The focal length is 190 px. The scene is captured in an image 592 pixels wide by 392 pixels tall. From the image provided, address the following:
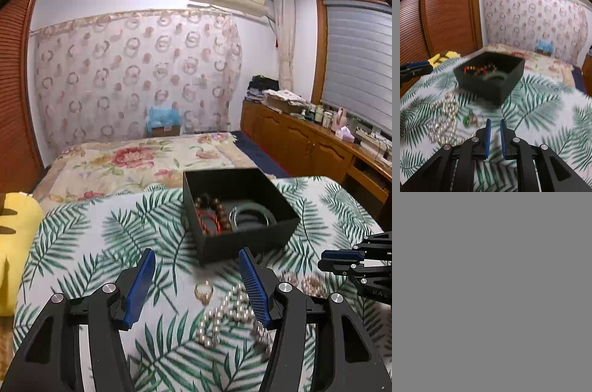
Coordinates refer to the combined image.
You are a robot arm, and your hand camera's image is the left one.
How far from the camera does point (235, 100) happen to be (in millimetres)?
2033

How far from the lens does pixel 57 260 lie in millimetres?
194

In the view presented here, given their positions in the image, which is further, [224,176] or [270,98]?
[270,98]

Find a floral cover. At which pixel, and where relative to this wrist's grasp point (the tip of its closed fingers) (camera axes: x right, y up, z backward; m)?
(137,163), offset (-0.334, 0.231, -0.893)

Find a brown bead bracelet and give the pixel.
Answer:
(217,208)

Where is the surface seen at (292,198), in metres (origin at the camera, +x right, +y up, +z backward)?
(0.189, -0.003, -0.330)

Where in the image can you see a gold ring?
(204, 291)

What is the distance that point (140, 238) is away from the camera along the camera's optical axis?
0.241 m

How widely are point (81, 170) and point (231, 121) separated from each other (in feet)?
6.093

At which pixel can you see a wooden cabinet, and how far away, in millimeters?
(303, 145), 1352 millimeters

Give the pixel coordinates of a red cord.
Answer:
[207, 222]

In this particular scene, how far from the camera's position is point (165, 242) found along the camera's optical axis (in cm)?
23.8

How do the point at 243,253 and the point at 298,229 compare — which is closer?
the point at 243,253

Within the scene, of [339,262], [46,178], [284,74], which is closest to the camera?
[339,262]

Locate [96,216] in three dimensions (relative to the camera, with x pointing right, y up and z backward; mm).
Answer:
(-159, -31, -267)

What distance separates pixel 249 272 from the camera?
0.093 m

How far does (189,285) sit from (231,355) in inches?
3.62

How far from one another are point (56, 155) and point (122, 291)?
2329 mm

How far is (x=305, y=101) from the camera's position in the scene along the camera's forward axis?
1.430 meters

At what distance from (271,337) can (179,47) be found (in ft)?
7.244

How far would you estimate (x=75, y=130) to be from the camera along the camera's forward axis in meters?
1.628

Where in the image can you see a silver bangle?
(254, 215)

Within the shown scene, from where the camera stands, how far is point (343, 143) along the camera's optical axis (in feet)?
3.232
